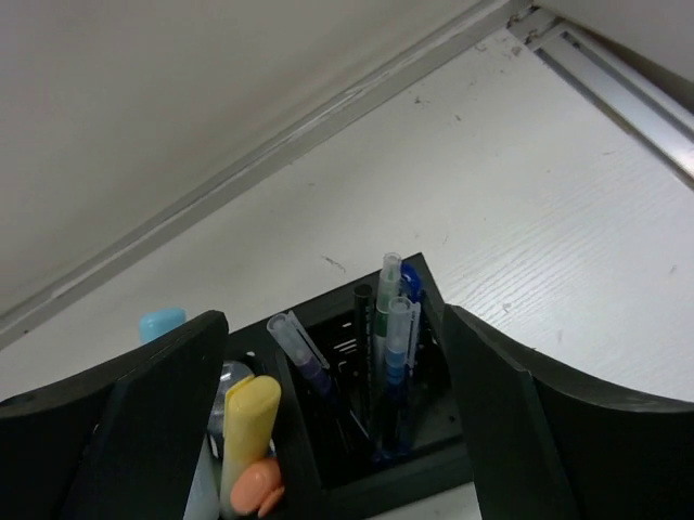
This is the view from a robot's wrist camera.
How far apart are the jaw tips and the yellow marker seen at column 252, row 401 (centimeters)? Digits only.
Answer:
5.4
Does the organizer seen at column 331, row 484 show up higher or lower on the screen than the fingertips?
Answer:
lower
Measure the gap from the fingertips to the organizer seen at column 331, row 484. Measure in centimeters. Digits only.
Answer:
10.2
